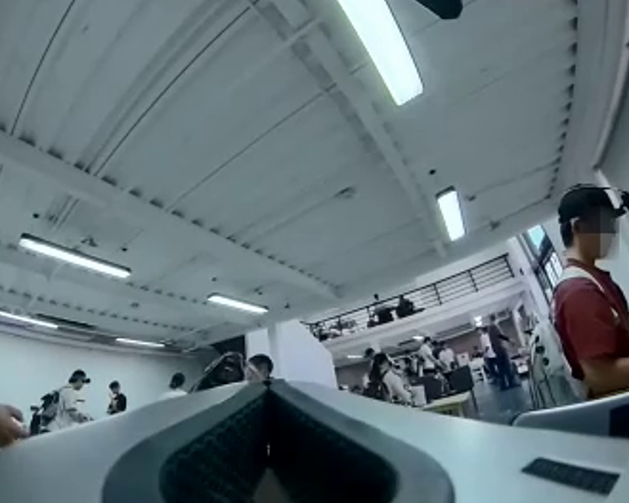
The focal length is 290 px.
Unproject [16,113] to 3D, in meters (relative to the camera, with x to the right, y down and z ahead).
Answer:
(-1.964, -0.934, 1.206)

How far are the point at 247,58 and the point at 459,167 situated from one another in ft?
7.60

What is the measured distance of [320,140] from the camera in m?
2.17

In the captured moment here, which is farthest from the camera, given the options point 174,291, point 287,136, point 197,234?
point 174,291

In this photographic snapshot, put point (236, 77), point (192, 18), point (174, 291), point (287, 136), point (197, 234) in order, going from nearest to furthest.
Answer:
point (192, 18), point (236, 77), point (287, 136), point (197, 234), point (174, 291)

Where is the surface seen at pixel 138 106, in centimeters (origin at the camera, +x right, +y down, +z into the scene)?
(-111.0, -94.9, 152.5)

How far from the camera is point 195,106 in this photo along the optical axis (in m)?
1.65

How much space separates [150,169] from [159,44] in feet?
3.39

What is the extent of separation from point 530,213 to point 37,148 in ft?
18.75

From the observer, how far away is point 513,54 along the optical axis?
1712 millimetres

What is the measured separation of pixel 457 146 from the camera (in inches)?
99.27

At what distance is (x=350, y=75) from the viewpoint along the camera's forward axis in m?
1.55

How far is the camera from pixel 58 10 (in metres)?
0.85

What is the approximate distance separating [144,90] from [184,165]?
70.3 centimetres

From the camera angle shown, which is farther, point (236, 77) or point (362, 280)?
point (362, 280)

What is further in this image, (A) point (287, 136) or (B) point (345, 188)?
(B) point (345, 188)

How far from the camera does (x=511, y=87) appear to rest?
198.2 centimetres

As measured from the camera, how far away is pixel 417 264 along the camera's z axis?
15.318ft

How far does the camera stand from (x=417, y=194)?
2.87 meters

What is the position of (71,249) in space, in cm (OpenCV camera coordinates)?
(-231.6, -0.1, 220.3)

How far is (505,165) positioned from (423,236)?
4.776 feet

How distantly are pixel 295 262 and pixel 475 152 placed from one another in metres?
2.58

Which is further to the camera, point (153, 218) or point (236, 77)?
point (153, 218)
